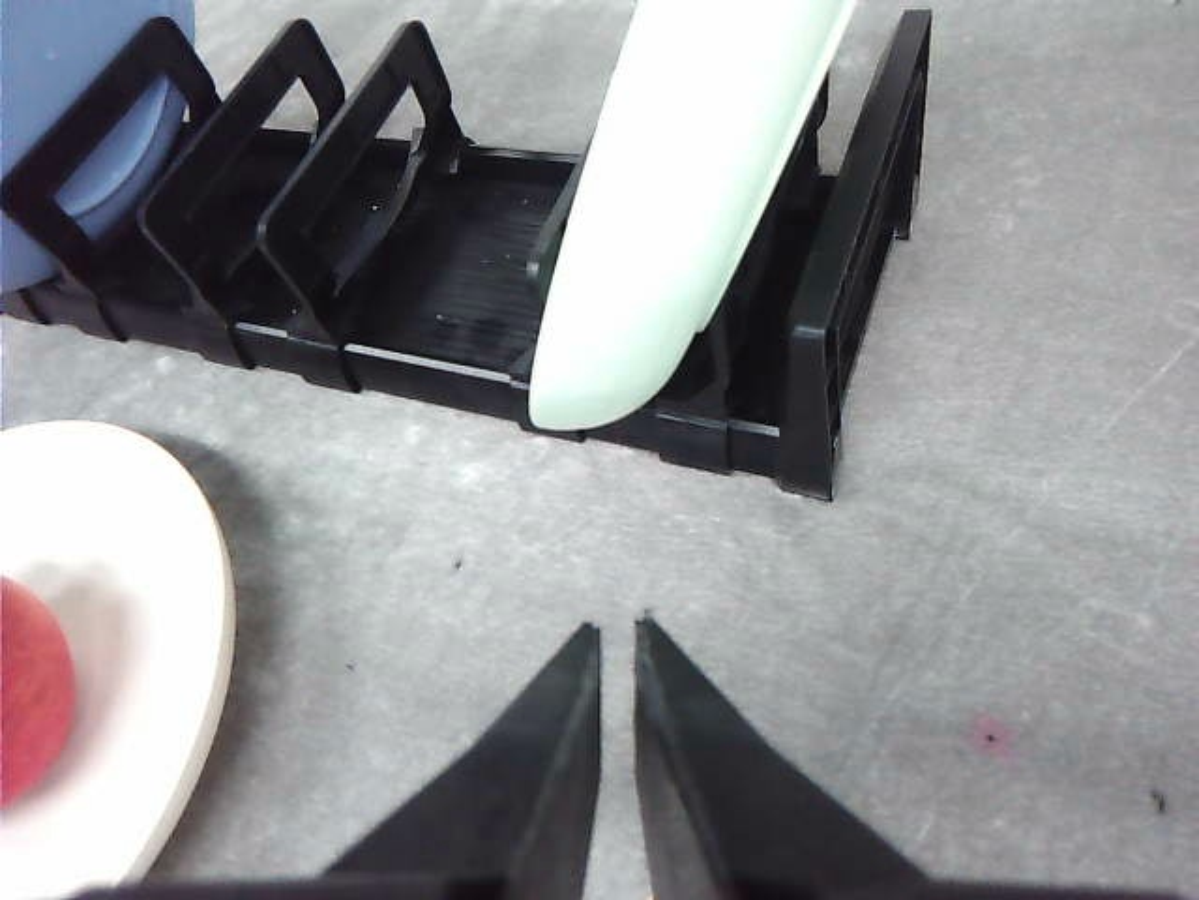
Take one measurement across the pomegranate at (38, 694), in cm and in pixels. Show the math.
Actual size ~ 5.4 cm
Edges: (38, 599), (38, 782)
Size in pixels = 782 - 599 = 183 px
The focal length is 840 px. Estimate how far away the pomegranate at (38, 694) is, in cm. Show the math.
Distance from the camera = focal length * actual size / size in pixels = 840 * 5.4 / 183 = 24.8 cm
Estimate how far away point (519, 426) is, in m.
0.292
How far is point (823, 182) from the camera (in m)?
0.294
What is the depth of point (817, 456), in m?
0.238
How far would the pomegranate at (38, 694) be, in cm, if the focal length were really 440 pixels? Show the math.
Distance from the camera = focal length * actual size / size in pixels = 440 * 5.4 / 183 = 13.0 cm
